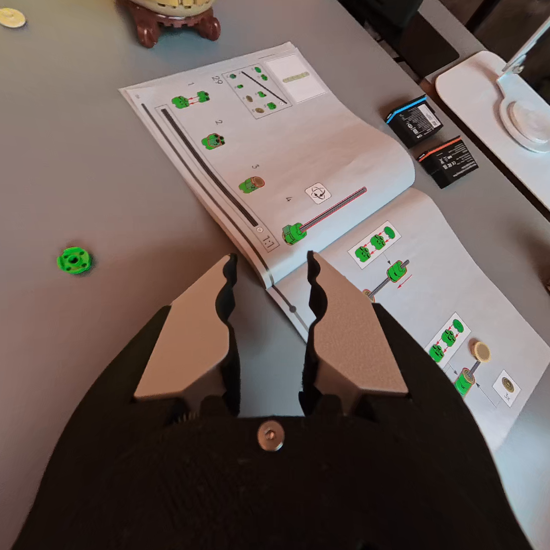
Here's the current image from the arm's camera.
> depth of the small round green plate at (74,260)
[centimeters] Just the number.
14.1
> Taking depth into account, what's the distance between the grey bench at (104,178) and the small round green plate at (74,260)? [centimeters] Just the number.
6.1
> which is deeper the grey bench at (104,178) or the open instruction booklet at (297,154)
open instruction booklet
> Relative to the surface at (53,266), how far back does the surface at (541,22) sit? [centimeters] Just the number.
203.9
> What distance separates the surface at (128,338) from the camera? [centimeters] Just the number.
13.7
> How far does the camera sit from the surface at (176,343)? [centimeters] Just the number.
7.6
> For my depth test, please say which of the surface at (8,245) and the surface at (301,143) is the farther object.
surface at (301,143)
> Along the viewing direction, how far away is the surface at (184,281)? [centimeters] Just the number.
15.3
